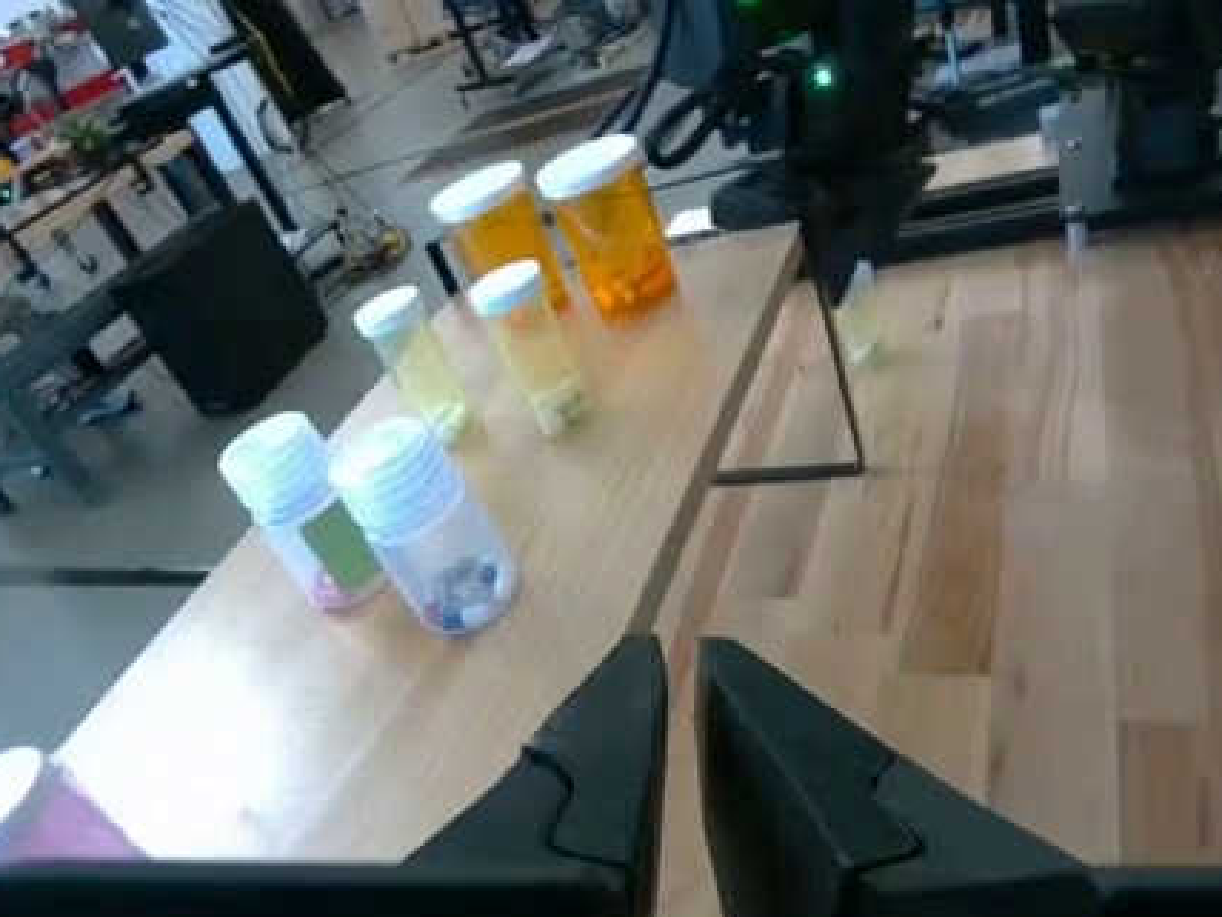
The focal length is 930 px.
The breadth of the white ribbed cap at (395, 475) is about 3 centimetres.
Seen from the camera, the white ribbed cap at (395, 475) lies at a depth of 25 centimetres.
